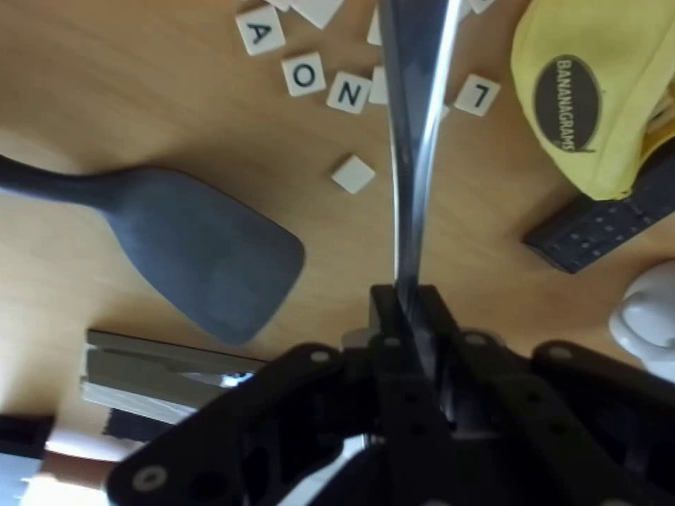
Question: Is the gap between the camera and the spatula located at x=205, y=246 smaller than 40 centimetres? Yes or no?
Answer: Yes

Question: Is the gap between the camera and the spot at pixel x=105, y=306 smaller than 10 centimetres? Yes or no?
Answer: No

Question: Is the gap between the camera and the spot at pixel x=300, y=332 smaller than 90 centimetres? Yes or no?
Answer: Yes

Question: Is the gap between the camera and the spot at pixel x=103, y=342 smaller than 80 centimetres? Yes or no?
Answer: Yes

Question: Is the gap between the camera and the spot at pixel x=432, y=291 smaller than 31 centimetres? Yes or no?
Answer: Yes

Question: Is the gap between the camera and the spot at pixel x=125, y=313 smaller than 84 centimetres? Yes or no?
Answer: Yes

